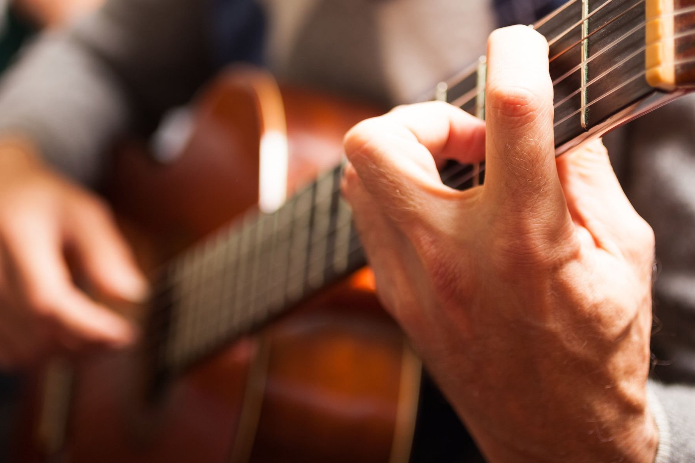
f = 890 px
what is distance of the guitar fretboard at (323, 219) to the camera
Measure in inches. around 15.5 inches
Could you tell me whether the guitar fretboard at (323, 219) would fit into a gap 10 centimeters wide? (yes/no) yes
